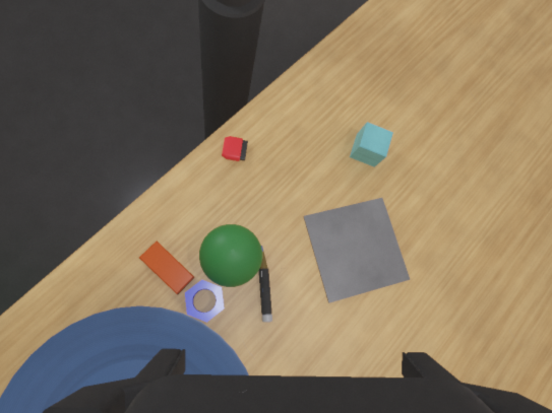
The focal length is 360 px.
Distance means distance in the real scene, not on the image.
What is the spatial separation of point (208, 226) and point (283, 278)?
105mm

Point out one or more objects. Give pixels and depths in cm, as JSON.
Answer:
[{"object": "plate", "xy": [90, 362], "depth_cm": 35.5}, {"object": "ball", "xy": [231, 255], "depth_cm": 34.9}, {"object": "block", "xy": [167, 267], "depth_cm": 38.6}, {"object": "marker", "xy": [265, 290], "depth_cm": 39.9}, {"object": "plug", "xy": [234, 148], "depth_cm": 44.0}, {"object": "tile", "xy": [356, 249], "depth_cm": 43.9}]

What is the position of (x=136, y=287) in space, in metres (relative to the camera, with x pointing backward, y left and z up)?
(-0.389, 0.151, -0.089)

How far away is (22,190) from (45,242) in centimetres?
15.9

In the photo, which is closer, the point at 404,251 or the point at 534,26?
the point at 404,251

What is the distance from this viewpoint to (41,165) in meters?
1.000

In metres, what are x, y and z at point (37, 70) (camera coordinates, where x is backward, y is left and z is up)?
(-1.070, 0.702, 0.399)

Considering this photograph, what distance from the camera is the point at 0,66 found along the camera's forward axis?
1055 mm

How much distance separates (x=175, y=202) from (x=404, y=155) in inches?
11.83

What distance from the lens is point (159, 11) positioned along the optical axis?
3.904 feet

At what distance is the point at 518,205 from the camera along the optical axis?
49.7cm

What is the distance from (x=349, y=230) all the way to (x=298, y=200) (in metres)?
0.072

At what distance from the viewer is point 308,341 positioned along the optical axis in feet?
1.325

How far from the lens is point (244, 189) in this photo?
0.438 metres

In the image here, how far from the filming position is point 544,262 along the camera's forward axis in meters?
0.480

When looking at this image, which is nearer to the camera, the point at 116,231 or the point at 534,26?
the point at 116,231

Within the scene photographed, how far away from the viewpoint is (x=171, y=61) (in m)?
1.151
